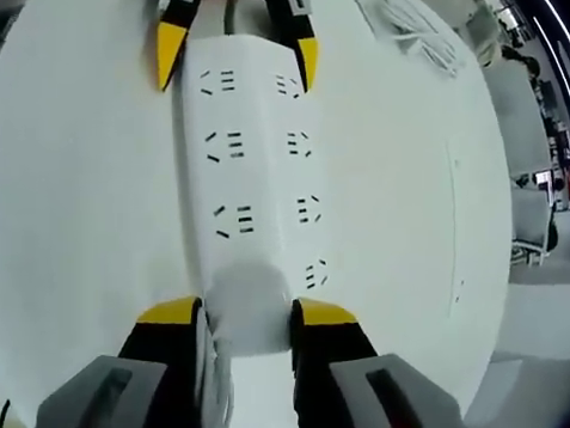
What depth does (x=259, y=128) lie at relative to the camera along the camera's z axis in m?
0.15

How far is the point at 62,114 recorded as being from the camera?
0.386ft

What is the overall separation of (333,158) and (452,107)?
36.9cm

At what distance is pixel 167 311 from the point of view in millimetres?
90

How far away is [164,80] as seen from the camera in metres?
0.15

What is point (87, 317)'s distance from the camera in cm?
12.6

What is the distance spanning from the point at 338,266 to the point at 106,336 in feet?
0.65

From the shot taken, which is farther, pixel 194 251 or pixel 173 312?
pixel 194 251

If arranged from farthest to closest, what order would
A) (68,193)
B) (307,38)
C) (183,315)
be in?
(307,38)
(68,193)
(183,315)

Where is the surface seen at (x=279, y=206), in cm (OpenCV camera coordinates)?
(-0.4, -0.5, 16.0)

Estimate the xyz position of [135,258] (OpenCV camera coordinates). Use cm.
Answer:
(-9.8, 3.2, 14.6)

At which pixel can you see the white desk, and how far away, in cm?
(69, 218), 12.4 cm

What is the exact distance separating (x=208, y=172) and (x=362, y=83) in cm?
21.4

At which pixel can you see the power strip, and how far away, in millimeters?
[255,188], 151 millimeters

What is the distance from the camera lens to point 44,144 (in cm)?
11.2

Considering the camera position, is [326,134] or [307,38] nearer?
[307,38]

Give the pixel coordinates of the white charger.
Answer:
(249, 307)

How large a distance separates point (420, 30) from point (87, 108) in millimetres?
447

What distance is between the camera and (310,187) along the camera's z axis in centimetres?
17.9

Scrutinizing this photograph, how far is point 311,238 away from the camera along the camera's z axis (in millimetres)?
183
